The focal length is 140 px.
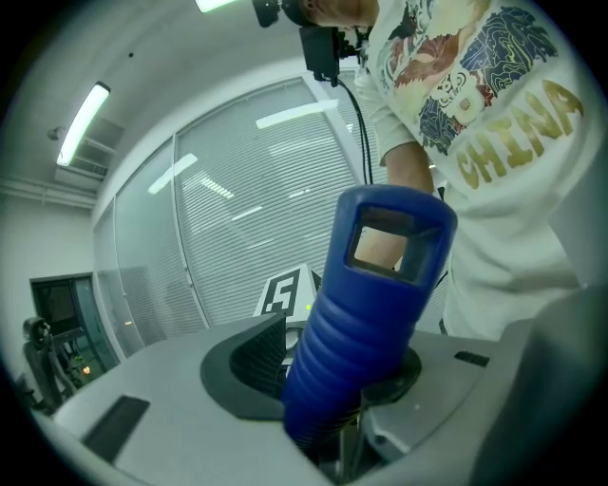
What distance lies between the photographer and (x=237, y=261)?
0.872 m

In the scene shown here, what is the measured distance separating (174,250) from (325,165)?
4.265ft

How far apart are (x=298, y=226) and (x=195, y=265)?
0.822 m

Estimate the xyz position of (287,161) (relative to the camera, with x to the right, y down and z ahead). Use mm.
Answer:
(-133, -523, 866)

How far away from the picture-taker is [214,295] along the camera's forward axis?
885 mm

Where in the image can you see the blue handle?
(366,314)

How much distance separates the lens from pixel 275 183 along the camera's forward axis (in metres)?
0.864

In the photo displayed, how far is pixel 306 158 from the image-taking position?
2.823ft

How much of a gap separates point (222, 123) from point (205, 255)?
109.8 cm

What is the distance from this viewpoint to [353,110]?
856 mm

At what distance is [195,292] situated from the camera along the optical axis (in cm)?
88.8

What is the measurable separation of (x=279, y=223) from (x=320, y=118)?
843mm

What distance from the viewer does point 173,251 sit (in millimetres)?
905

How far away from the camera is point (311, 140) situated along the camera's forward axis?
33.99 inches

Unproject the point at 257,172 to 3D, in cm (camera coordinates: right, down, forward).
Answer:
(-33.1, -46.2, 87.4)
